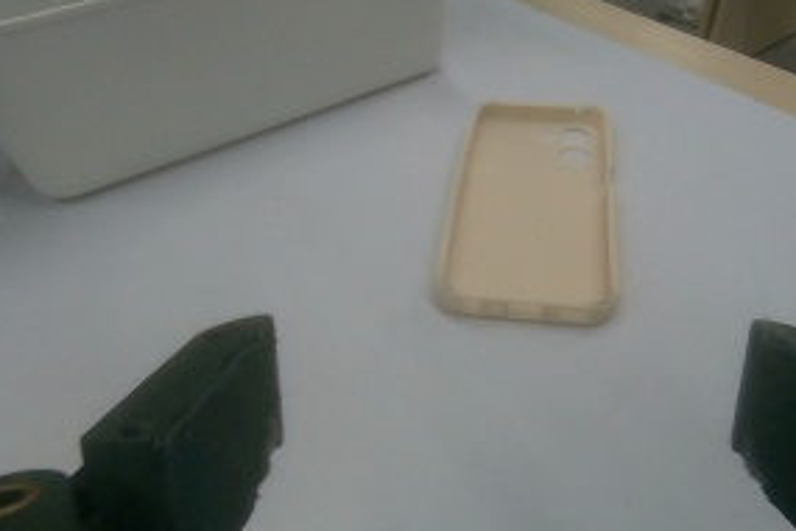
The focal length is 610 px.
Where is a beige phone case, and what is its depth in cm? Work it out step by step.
Pixel: (529, 250)
Edge pixels: (449, 211), (611, 216)
Size in the image = sqrt((611 - 449)**2 + (216 - 211)**2) = 162 px
Real size ~ 8.3 cm
Distance from the camera = focal length * real size / size in the image = 610 * 8.3 / 162 = 31.3 cm
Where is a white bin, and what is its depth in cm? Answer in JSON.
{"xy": [121, 68], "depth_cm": 29.7}
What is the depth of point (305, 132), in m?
0.371
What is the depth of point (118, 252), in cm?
30.0
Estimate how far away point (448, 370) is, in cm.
24.8
